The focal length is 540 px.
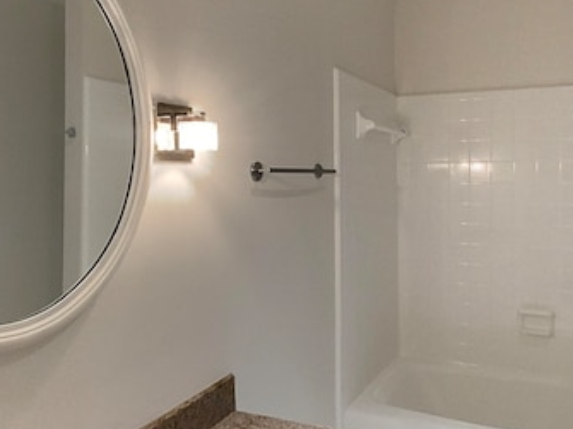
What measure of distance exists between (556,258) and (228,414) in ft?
6.61

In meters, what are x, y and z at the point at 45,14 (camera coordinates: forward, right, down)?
(1.11, -0.45, -0.37)

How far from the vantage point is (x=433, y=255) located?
3.03 m

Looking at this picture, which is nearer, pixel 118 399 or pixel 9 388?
pixel 9 388

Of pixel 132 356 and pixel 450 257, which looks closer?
pixel 132 356

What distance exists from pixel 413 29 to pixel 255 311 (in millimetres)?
2093

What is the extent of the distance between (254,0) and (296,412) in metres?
1.44

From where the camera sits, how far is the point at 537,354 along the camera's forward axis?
2747 mm

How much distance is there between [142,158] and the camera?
130cm

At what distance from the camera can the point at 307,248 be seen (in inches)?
82.3

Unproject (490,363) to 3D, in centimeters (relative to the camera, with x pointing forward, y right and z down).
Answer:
(286, 115, 84)

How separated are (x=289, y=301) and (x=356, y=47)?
131cm

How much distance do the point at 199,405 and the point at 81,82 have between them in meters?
0.84

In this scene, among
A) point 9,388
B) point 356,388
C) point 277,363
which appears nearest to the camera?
point 9,388

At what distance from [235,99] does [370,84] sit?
48.2 inches

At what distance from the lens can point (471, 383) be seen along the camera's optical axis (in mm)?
2814

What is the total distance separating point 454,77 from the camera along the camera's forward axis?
3.00 metres

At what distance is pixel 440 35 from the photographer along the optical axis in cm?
303

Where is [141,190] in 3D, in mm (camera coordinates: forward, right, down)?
(1294, -325, -51)

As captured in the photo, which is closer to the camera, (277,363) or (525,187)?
(277,363)

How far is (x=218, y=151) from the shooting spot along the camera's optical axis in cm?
160

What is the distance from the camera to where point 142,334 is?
51.7 inches

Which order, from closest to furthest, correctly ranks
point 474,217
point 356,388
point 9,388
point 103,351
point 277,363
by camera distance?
1. point 9,388
2. point 103,351
3. point 277,363
4. point 356,388
5. point 474,217
